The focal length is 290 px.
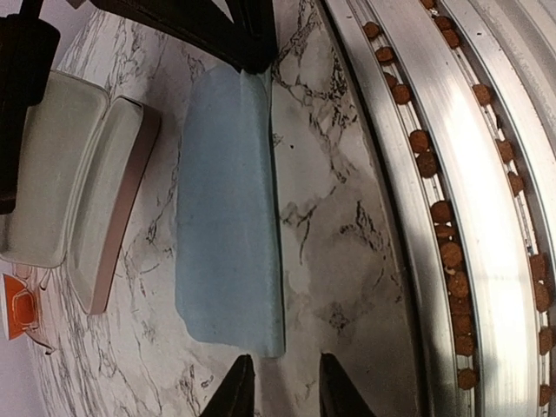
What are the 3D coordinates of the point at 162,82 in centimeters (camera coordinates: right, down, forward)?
(-8.3, -9.0, 17.6)

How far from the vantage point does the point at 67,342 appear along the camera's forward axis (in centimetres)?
24.8

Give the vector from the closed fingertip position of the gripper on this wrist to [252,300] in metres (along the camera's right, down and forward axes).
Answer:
(-0.014, -0.018, 0.024)

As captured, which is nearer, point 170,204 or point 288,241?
point 288,241

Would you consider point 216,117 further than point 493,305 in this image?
Yes

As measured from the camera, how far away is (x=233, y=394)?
0.221 ft

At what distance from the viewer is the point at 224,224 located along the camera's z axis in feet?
0.423

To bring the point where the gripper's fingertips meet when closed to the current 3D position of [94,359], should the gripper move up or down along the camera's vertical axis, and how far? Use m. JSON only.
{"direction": "down", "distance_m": 0.076}

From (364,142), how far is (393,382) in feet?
0.277

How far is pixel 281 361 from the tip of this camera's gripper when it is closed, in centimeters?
1.6

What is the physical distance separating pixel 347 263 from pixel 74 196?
0.222 metres

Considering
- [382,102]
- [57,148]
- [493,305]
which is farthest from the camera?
[57,148]

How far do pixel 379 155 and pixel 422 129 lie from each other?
0.019 metres

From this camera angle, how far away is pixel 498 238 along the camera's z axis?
0.075 m

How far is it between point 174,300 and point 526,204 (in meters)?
0.162

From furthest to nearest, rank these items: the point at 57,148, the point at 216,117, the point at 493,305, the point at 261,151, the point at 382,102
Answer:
the point at 57,148, the point at 216,117, the point at 261,151, the point at 382,102, the point at 493,305

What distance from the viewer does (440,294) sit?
0.271 feet

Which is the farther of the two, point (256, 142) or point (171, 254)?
point (171, 254)

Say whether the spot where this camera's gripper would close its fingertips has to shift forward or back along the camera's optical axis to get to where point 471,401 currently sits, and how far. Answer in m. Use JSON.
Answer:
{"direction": "back", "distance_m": 0.022}

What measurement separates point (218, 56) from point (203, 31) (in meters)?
0.020

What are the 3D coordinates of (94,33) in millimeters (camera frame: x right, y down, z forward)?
(-291, -278, 328)

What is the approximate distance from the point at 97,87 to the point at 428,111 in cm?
21.8

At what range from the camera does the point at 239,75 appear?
0.135 metres

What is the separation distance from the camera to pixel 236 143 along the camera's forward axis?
0.130 meters

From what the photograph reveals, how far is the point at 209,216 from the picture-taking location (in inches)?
5.31

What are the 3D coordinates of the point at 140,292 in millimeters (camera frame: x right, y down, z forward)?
(-89, 48, 163)

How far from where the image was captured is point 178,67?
168mm
